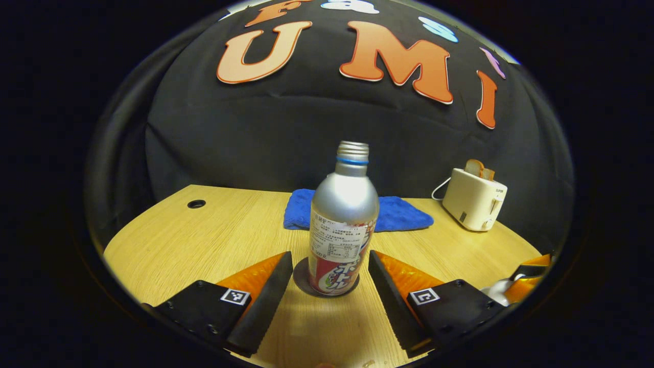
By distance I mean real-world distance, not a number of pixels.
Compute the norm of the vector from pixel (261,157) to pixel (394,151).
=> 368 mm
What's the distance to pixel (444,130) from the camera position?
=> 411 mm
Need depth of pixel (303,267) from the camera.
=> 191 mm
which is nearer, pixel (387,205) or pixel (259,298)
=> Pixel (259,298)
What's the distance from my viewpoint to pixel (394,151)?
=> 427 mm
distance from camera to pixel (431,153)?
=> 449 mm
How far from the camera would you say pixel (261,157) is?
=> 402 mm
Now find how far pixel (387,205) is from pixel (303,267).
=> 277 mm
